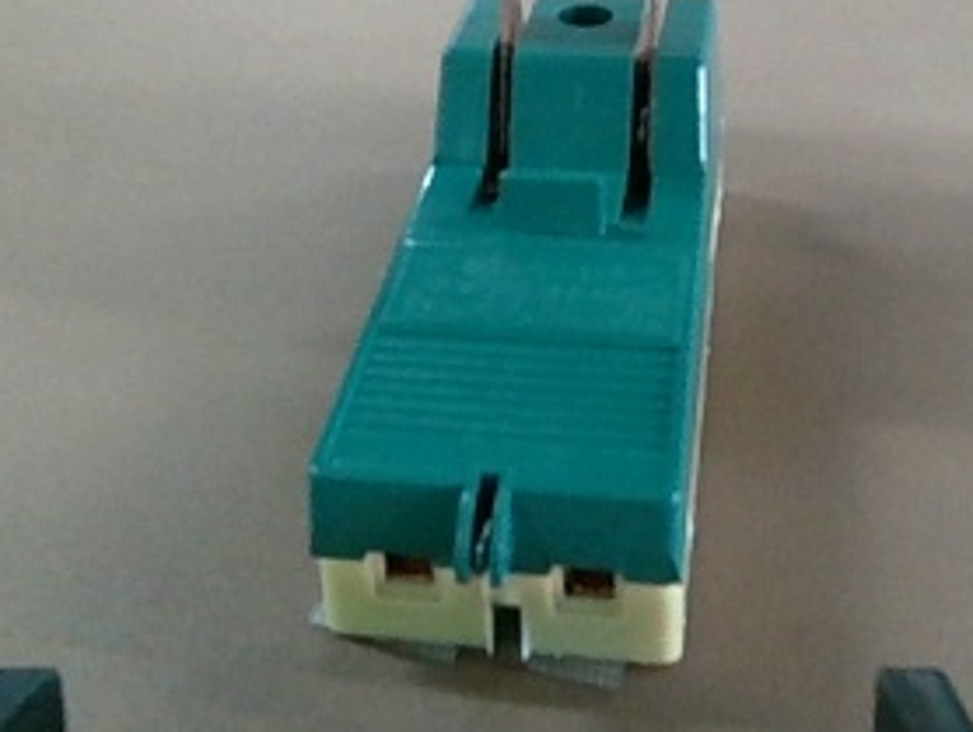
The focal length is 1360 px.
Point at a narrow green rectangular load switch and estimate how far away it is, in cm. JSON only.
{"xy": [509, 450], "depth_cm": 15.8}
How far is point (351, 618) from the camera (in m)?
0.165
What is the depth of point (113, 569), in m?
0.180
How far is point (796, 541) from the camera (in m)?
0.185
